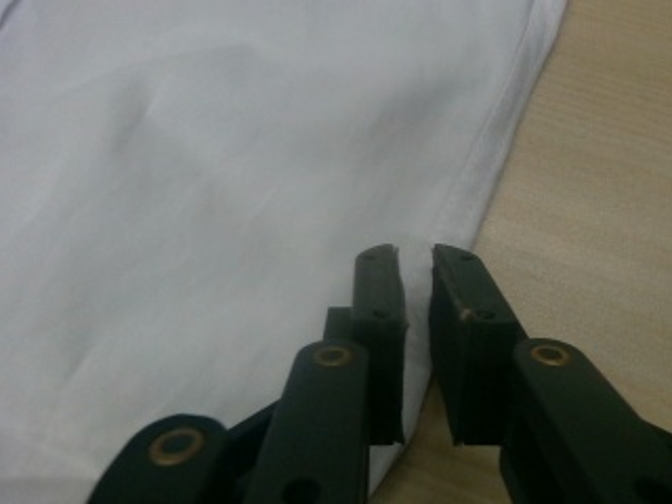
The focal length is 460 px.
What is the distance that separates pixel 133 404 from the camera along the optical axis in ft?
0.318

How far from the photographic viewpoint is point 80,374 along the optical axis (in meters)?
0.101

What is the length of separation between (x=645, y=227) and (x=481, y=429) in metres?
0.077

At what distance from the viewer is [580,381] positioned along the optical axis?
58 mm

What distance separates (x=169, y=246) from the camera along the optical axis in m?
0.122

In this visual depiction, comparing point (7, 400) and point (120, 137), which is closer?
point (7, 400)

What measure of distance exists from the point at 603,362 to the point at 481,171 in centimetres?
5.7

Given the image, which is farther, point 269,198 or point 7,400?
point 269,198

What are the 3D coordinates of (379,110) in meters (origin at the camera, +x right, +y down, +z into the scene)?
(0.013, -0.041, 0.131)

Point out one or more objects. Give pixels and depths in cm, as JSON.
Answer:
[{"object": "shirt", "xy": [187, 211], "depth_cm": 12.8}]

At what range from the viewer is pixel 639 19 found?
4.96 inches

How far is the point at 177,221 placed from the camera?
0.417 ft

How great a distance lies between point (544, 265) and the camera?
11.3 cm

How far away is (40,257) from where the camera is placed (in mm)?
106

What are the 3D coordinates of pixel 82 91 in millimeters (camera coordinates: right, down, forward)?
(-77, -49, 145)

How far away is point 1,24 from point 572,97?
7.21 inches

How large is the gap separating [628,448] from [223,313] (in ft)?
0.300

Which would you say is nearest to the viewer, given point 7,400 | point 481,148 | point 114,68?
point 7,400
